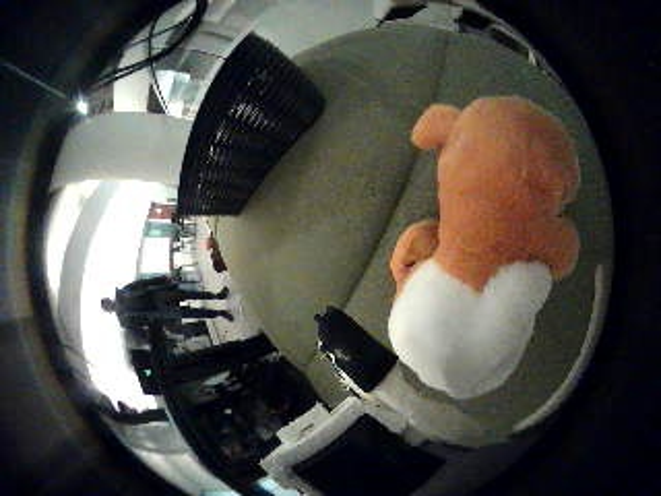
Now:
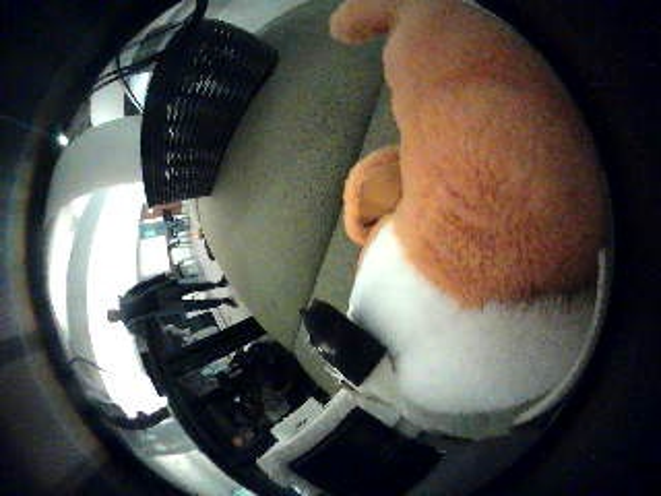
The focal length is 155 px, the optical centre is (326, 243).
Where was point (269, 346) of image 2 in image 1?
[275, 363]
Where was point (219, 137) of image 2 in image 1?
[257, 167]
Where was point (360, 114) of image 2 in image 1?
[390, 181]
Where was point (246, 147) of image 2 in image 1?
[283, 183]
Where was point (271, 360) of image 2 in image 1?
[272, 377]
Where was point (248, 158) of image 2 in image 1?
[285, 193]
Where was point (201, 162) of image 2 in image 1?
[236, 186]
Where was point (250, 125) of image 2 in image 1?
[288, 163]
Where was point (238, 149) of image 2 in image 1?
[273, 182]
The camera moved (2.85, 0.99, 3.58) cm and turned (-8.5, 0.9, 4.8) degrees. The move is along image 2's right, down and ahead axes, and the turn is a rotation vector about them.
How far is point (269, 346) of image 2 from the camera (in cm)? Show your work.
Same point in image 1: (275, 363)
Lens distortion: too large to triangulate
Depth ≈ 49.9 cm
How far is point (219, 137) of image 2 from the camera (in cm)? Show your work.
Same point in image 1: (257, 167)
Lens distortion: too large to triangulate
Depth ≈ 17.5 cm
